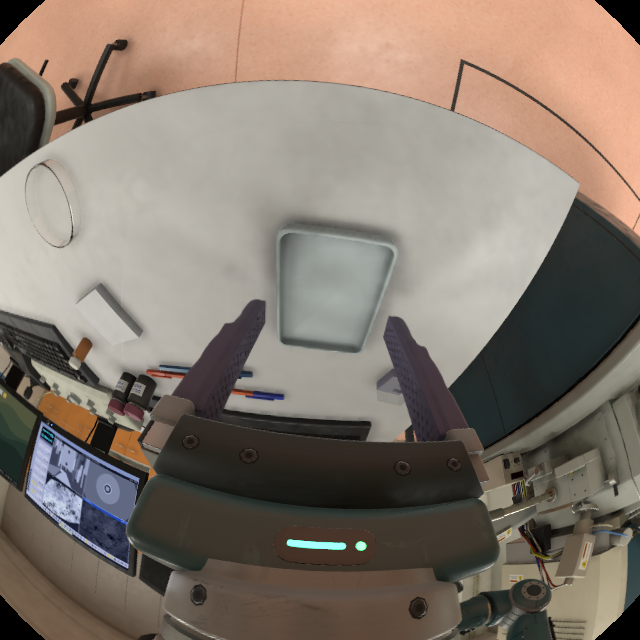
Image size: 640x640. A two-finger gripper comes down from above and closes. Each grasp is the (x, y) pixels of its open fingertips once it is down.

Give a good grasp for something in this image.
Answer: [[268, 287], [387, 303]]

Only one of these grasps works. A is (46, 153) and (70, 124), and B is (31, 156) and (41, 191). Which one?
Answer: B

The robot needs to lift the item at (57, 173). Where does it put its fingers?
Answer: [[65, 228], [75, 250]]

